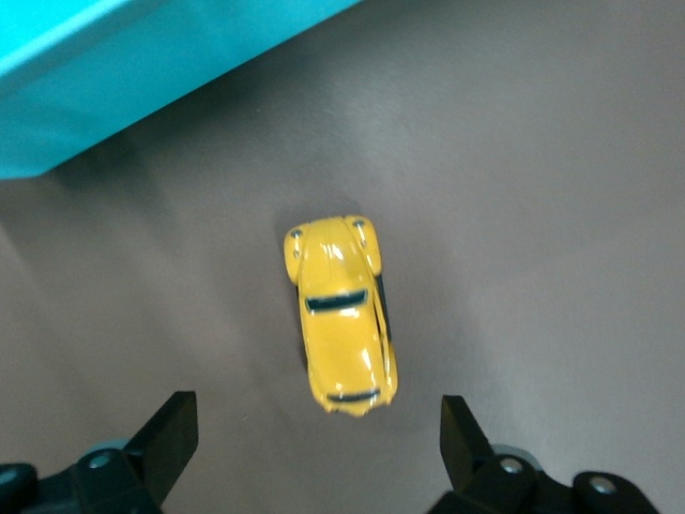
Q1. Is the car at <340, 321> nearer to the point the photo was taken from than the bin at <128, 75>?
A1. no

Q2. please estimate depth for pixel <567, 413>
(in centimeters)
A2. about 23.4cm

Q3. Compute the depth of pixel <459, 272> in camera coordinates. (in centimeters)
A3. about 22.3cm

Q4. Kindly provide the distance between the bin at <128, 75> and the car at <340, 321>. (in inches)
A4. about 5.3in

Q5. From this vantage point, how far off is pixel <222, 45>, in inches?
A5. about 6.7in

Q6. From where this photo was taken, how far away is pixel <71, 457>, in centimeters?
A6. about 24.9cm

